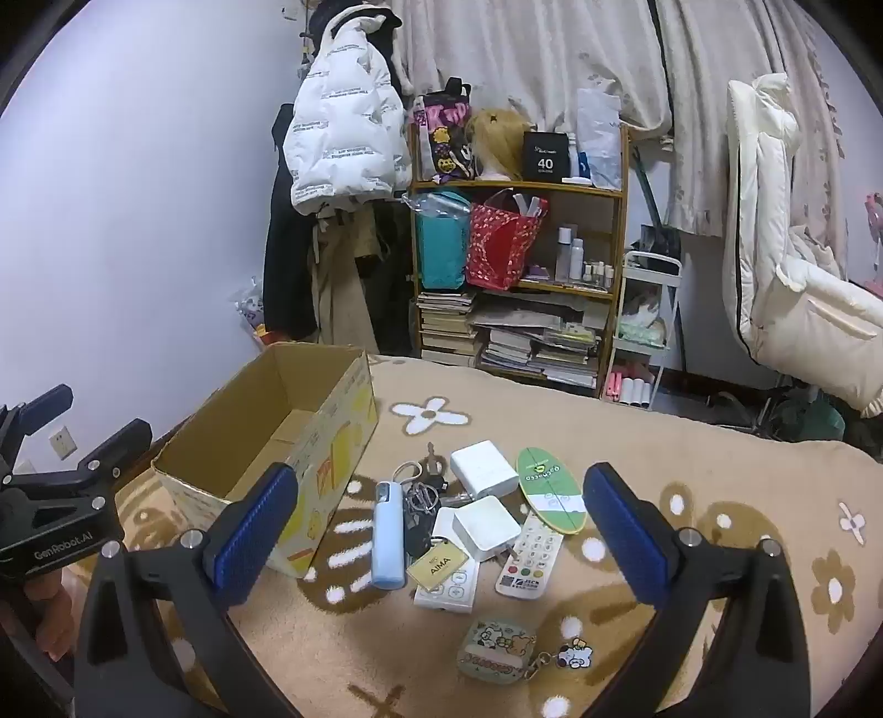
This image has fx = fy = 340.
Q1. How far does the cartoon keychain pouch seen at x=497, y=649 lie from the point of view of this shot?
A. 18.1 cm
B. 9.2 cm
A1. A

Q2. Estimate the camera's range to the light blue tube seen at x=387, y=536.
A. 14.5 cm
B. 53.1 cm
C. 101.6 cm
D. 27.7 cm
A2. D

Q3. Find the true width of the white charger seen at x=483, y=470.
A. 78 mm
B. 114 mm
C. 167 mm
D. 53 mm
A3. D

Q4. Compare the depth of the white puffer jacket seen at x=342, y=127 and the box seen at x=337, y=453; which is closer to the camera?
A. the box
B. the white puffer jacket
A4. A

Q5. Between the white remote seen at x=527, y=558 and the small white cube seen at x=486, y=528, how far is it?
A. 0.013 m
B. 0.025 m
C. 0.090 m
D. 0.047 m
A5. D

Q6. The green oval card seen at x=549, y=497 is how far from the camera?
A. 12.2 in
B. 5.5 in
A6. A

